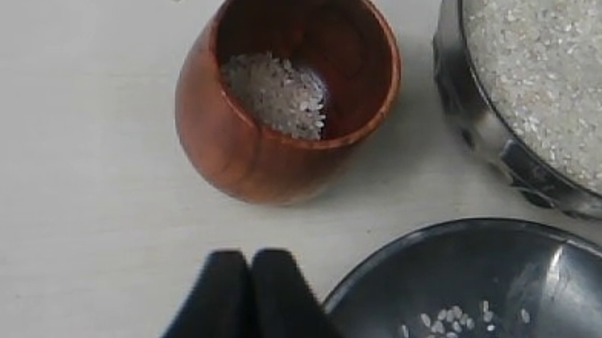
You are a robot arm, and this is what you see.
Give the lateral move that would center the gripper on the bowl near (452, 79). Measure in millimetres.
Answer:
79 mm right
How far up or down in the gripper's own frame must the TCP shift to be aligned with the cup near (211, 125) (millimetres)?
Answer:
20 mm down
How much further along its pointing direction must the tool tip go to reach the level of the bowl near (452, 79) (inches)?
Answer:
6.8 in
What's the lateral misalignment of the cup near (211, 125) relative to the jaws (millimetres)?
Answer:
11 mm left
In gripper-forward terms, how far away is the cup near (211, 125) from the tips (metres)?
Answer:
0.128 m
